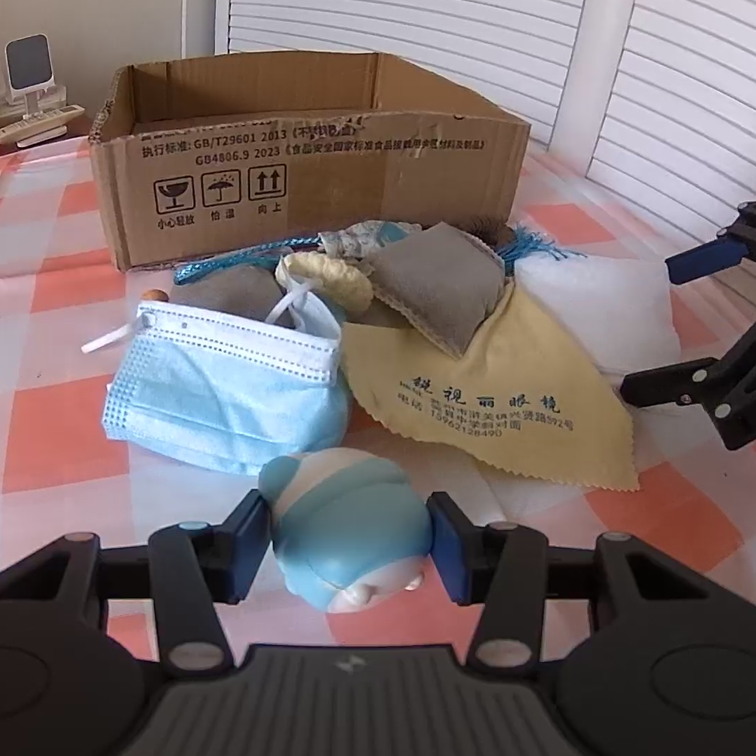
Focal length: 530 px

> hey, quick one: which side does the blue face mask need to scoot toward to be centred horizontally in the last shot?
right
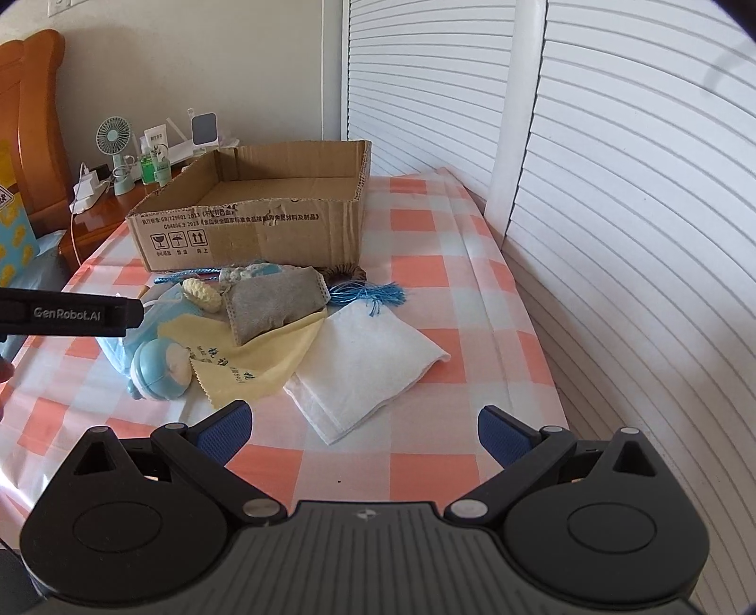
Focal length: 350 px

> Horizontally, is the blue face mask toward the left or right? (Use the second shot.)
left
